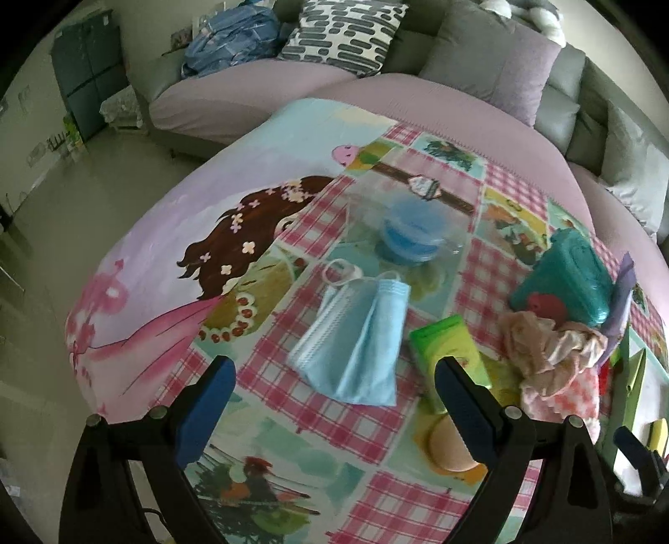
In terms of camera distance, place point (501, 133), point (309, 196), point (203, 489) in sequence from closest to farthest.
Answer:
point (203, 489) → point (309, 196) → point (501, 133)

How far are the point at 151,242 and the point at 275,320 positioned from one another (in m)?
0.170

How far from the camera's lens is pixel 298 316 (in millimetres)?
199

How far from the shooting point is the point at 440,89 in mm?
547

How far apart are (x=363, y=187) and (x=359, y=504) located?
0.761 ft

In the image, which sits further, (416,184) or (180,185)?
(180,185)

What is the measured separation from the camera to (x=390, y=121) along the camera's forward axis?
1.236 feet

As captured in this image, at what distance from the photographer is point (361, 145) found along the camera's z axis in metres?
0.321

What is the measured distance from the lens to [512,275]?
23.0 centimetres

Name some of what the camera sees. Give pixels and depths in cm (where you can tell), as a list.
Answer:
- teal wipes pack (573, 280)
- crumpled pink cloth (544, 356): 14.1 cm
- green packet (457, 340): 16.9 cm
- blue face mask (356, 339): 16.5 cm

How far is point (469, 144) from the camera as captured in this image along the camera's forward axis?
15.11 inches

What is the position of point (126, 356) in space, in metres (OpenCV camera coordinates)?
(-0.183, 0.061, 0.167)

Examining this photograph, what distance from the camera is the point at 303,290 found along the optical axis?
0.689 feet

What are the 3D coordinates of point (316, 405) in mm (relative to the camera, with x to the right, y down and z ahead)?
(-12, 82, 166)

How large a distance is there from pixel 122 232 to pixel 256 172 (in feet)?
3.440

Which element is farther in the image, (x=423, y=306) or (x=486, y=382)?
(x=423, y=306)

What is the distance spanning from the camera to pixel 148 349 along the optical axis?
0.569 feet

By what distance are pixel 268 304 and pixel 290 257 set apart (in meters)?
0.049
